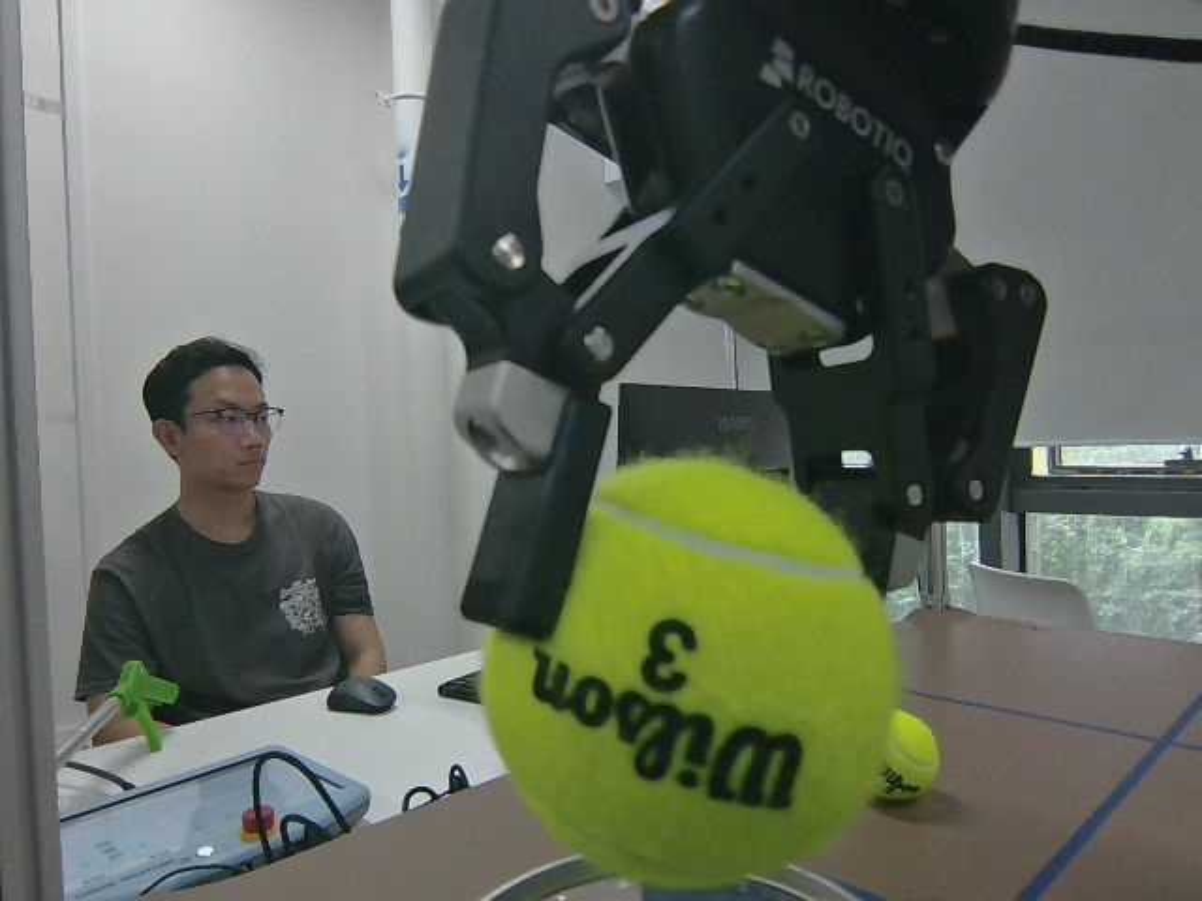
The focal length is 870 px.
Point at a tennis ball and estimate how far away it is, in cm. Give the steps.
Pixel: (690, 733)
Edge pixels: (578, 853), (828, 516)
Span in the image = sqrt((828 - 578)**2 + (853 - 516)**2) = 420 px
Actual span ~ 6.6 cm
Distance = focal length * actual span / span in the image = 870 * 6.6 / 420 = 13.7 cm
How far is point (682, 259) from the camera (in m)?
0.144
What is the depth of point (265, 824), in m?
0.800
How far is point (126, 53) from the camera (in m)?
2.338
